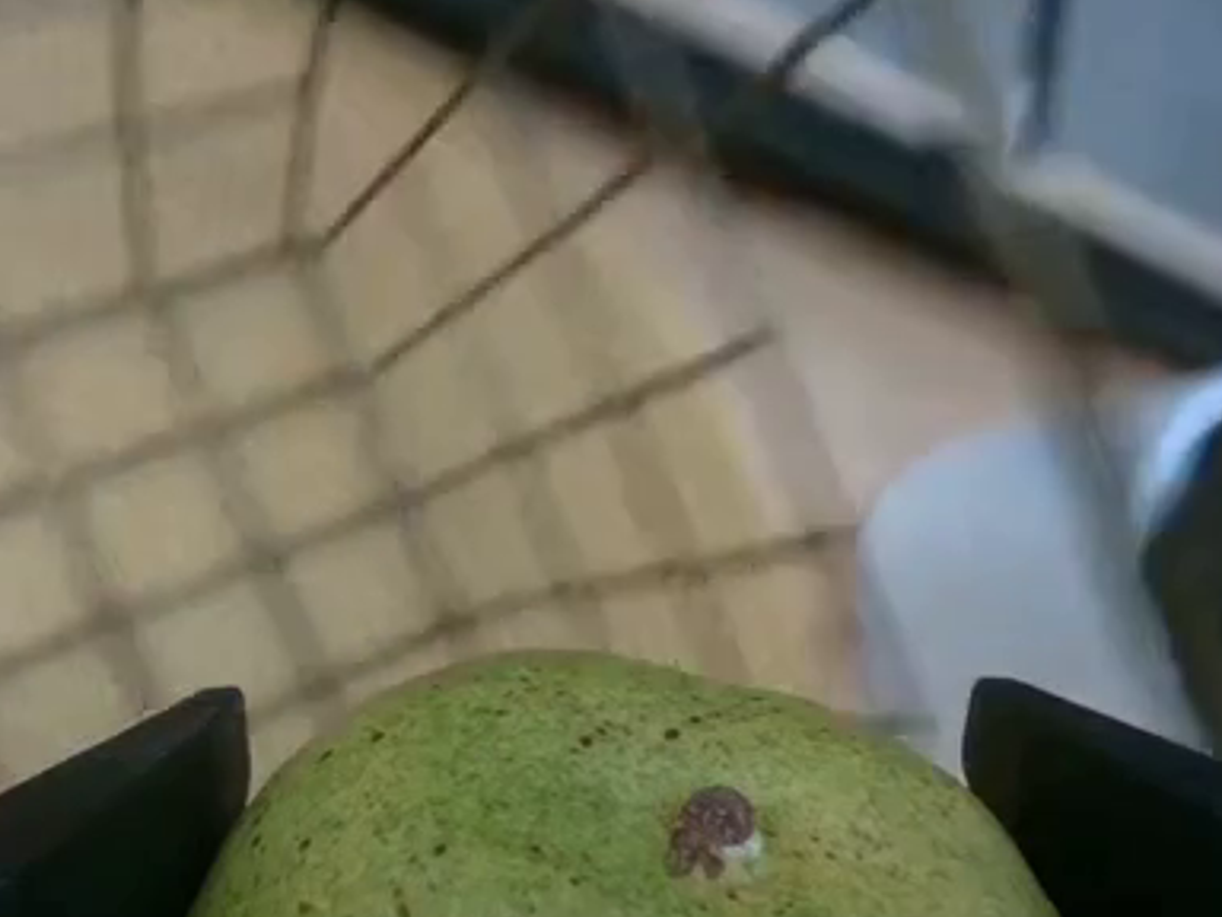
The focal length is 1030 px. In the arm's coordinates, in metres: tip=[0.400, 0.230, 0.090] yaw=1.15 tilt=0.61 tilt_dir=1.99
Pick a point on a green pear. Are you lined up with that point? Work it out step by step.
Green pear: at (644, 896)
Spot straight below the gripper: (603, 736)
Offset right in the picture ~ -0.018 m (measured in the arm's xy plane; from this camera angle, the point appears right of the landing spot)
Offset up in the picture ~ -0.006 m
Picture right, in the arm's axes = (cos(yaw), sin(yaw)) = (cos(1.15), sin(1.15)) = (0.408, 0.913)
Picture up, in the arm's axes = (-sin(yaw), cos(yaw)) = (-0.913, 0.408)
Move = offset right * picture right + offset up * picture up = -0.018 * (0.408, 0.913) + (-0.006) * (-0.913, 0.408) = (-0.002, -0.019) m
New position = tip + move = (0.400, 0.230) + (-0.002, -0.019) = (0.398, 0.211) m
Distance to move = sqrt((-0.002)**2 + (-0.019)**2) = 0.019 m
Lined up (within 0.02 m)? 0.019 < 0.02, so yes
